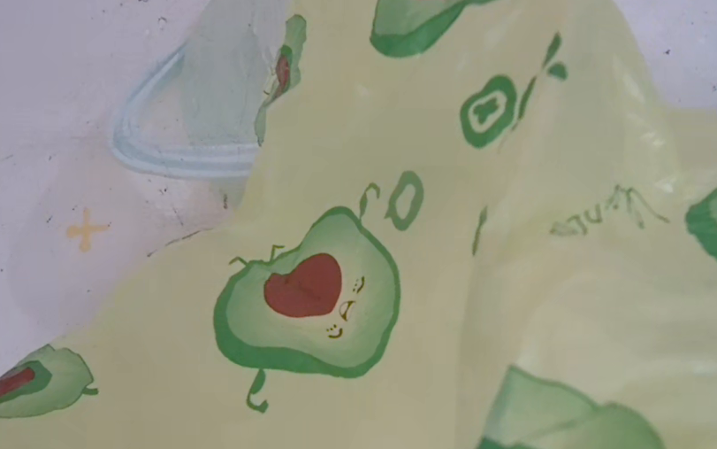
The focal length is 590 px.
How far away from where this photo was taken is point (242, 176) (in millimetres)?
358

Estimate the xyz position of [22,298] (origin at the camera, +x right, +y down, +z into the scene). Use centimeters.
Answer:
(-18.4, 4.1, 35.6)

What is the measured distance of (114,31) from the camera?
39.8cm

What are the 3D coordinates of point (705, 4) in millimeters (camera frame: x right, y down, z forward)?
(207, -120, 349)

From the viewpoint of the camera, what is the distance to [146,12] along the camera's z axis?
39.9 cm

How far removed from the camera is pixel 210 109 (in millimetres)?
374

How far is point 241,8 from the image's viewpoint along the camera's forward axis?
1.283 feet

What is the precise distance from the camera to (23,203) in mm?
373

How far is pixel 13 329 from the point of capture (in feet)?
1.153

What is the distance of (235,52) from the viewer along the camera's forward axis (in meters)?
0.382

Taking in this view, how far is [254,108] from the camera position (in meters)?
0.370
